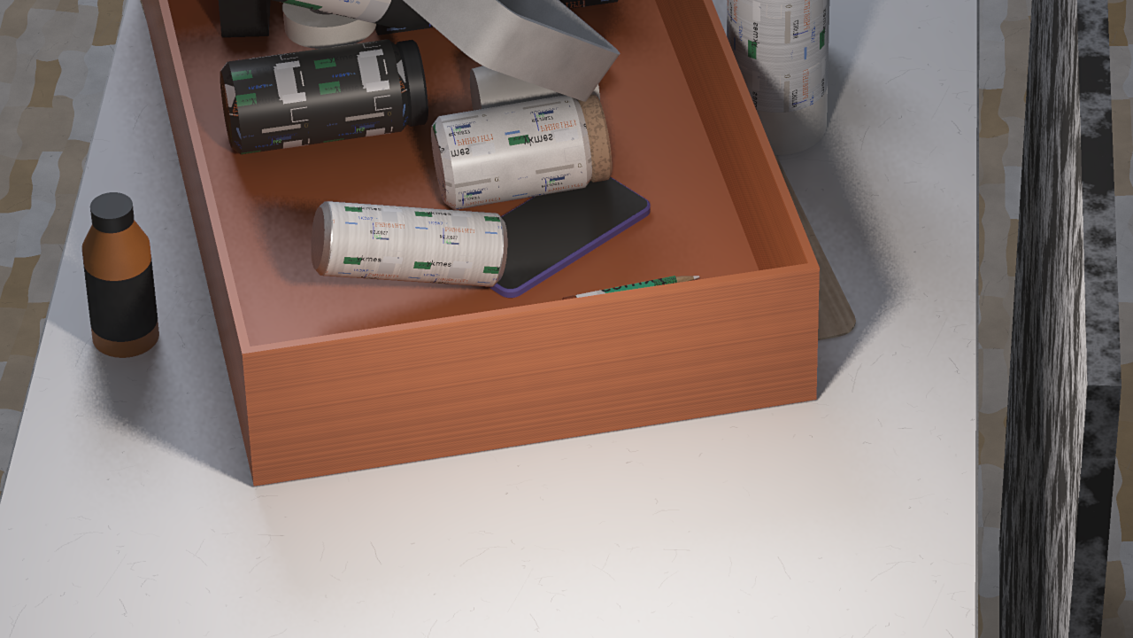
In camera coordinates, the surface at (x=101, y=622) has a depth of 2.92 m.
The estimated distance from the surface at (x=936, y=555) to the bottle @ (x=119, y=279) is 0.61 m.
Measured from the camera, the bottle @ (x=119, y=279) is 3.08 m away.
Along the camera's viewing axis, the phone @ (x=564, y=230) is 3.21 m out.
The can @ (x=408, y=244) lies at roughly 3.11 m from the camera.
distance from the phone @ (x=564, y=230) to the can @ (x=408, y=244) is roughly 0.15 m
